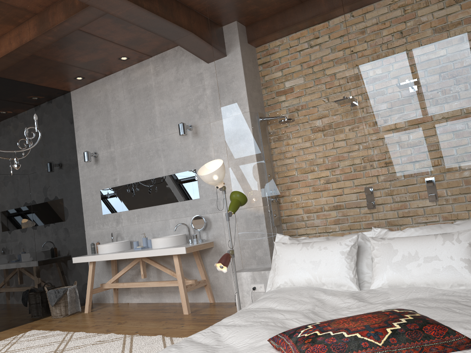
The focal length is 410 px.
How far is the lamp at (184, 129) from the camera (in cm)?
520.6
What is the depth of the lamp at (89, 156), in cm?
615.3
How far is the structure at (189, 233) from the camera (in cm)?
517.8
